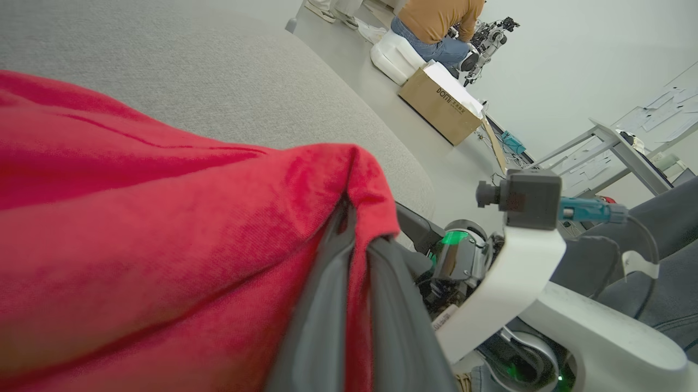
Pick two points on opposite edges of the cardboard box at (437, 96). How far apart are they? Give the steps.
Real size ≈ 57.7 cm
Endpoints: (413, 75), (474, 130)
Size in pixels = √((474 - 413)² + (130 - 75)²) = 82 px
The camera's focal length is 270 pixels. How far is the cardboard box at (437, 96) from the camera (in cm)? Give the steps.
Depth = focal length · real size / size in pixels = 270 · 57.7 / 82 = 190.0 cm
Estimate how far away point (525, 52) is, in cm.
306.2
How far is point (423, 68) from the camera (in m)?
1.87
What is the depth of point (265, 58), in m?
0.39
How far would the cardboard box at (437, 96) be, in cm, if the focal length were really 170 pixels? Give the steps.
Depth = focal length · real size / size in pixels = 170 · 57.7 / 82 = 119.6 cm
